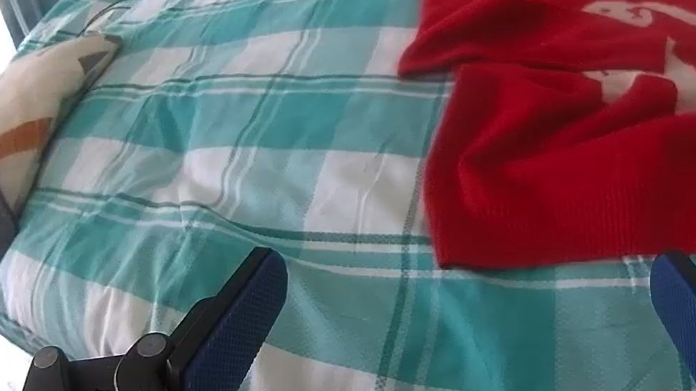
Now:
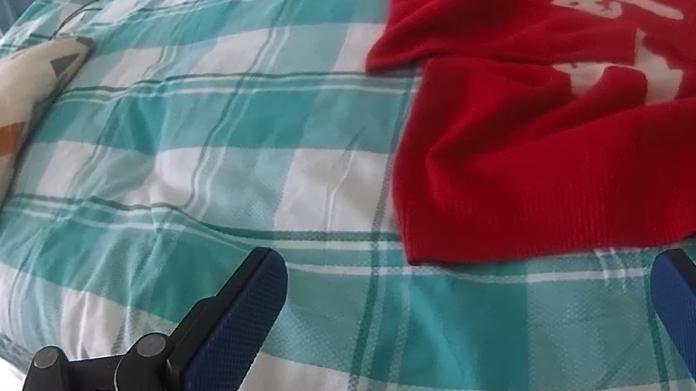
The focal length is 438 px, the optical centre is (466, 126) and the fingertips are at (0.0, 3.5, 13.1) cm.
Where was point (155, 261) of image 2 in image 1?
[184, 259]
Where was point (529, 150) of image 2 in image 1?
[560, 157]
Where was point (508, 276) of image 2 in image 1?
[538, 281]
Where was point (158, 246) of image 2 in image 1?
[187, 244]
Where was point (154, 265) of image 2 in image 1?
[182, 263]
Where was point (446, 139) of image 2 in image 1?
[478, 144]
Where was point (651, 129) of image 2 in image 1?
[681, 138]
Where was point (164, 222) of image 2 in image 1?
[193, 220]
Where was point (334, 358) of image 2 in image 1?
[362, 359]
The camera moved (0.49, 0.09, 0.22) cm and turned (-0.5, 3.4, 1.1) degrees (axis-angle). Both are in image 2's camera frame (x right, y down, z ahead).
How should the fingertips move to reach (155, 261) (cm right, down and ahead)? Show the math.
Match in image 1: (184, 259)
Lens distortion: too large to triangulate
Depth ≈ 23.7 cm
Right of the camera ≈ -21.6 cm
Down from the camera ≈ 9.4 cm
From the fingertips = (right, down, depth) − fingertips = (-21.6, 9.4, 23.7) − (0.0, 3.5, 13.1) = (-21.6, 5.9, 10.6) cm
Is that point where the fingertips would close? no
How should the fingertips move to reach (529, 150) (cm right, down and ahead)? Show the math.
Match in image 1: (560, 157)
Lens distortion: small
With the camera's turn undone = (560, 157) rotated by (0.5, -3.4, -1.1) degrees = (534, 151)
Parallax in x = 534 − 529 = 5 px, too small to triangulate
Depth ≈ 29.8 cm
Right of the camera = (x − centre x) × depth / focal length = (529 − 466) × 29.8 / 438 = 4.3 cm
Down from the camera = (y − centre y) × depth / focal length = (150 − 126) × 29.8 / 438 = 1.6 cm
From the fingertips = (right, down, depth) − fingertips = (4.3, 1.6, 29.8) − (0.0, 3.5, 13.1) = (4.3, -1.9, 16.7) cm
Is that point where the fingertips would close? no
